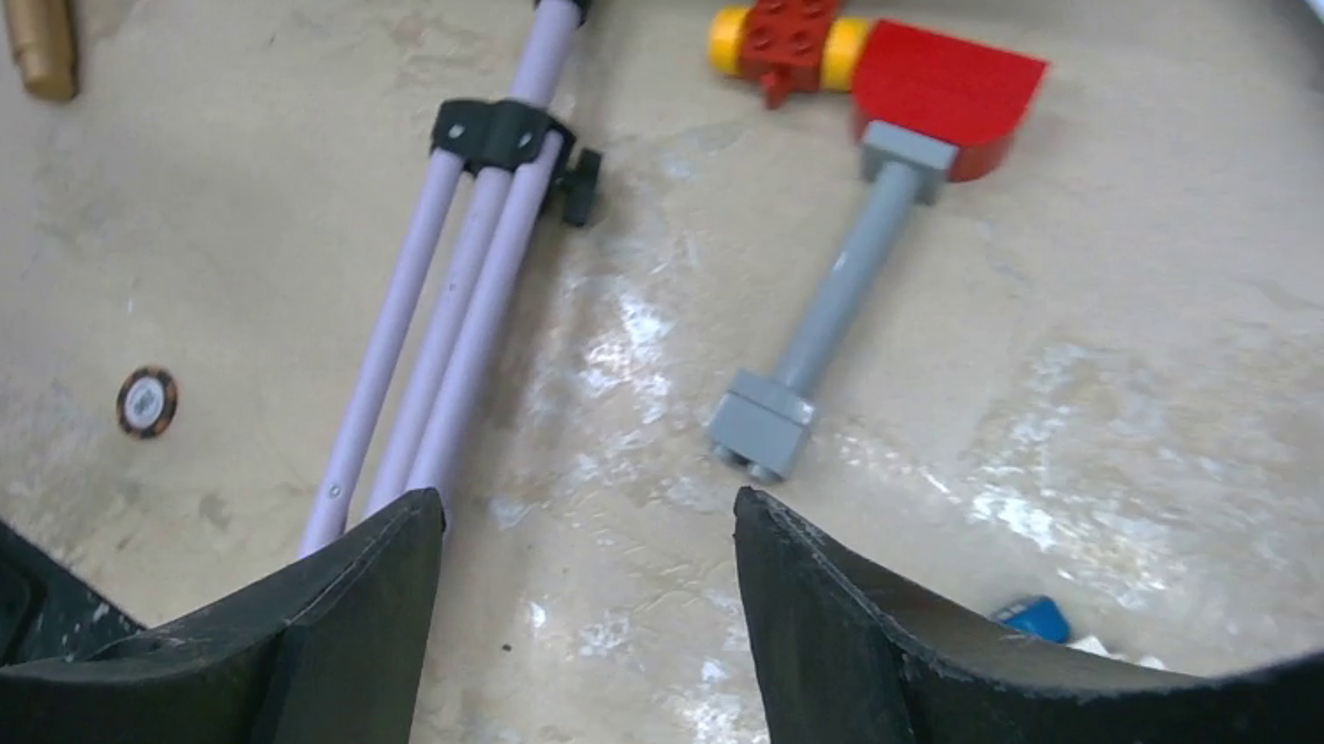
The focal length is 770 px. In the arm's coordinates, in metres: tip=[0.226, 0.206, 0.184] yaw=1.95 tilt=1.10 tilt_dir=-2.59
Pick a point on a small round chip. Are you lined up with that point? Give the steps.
Small round chip: at (148, 394)
Where the gripper would land if it went straight down: (724, 585)
Offset right in the picture ≈ -0.300 m
Offset up in the picture ≈ 0.102 m
Picture right, in the arm's axes = (cos(yaw), sin(yaw)) = (cos(1.95), sin(1.95)) = (-0.370, 0.929)
Picture up, in the arm's axes = (-sin(yaw), cos(yaw)) = (-0.929, -0.370)
Move = offset right · picture right + offset up · picture up = -0.300 · (-0.370, 0.929) + 0.102 · (-0.929, -0.370) = (0.016, -0.316) m
Target = tip + move = (0.226, 0.206) + (0.016, -0.316) = (0.242, -0.110) m
Distance to move = √(0.016² + (-0.316)²) = 0.316 m
Lined up (within 0.02 m)? 0.316 ≥ 0.02, so no
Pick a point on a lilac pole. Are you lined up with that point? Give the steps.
Lilac pole: at (557, 23)
Where the gripper would land if it went straight down: (724, 585)
Offset right in the picture ≈ -0.051 m
Offset up in the picture ≈ 0.232 m
Picture right, in the arm's axes = (cos(yaw), sin(yaw)) = (cos(1.95), sin(1.95)) = (-0.370, 0.929)
Picture up, in the arm's axes = (-sin(yaw), cos(yaw)) = (-0.929, -0.370)
Move = offset right · picture right + offset up · picture up = -0.051 · (-0.370, 0.929) + 0.232 · (-0.929, -0.370) = (-0.197, -0.133) m
Target = tip + move = (0.226, 0.206) + (-0.197, -0.133) = (0.029, 0.073) m
Distance to move = √((-0.197)² + (-0.133)²) = 0.238 m
Lined up (within 0.02 m)? 0.238 ≥ 0.02, so no
